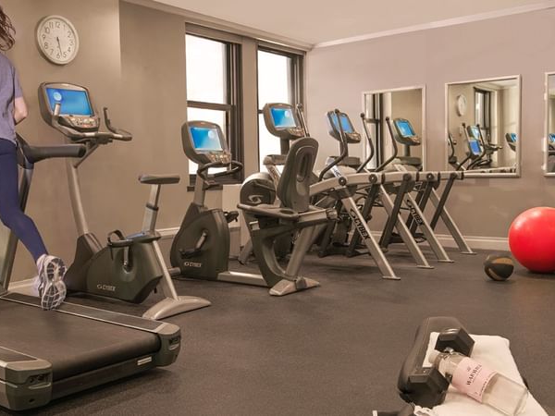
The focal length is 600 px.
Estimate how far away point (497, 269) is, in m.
4.871
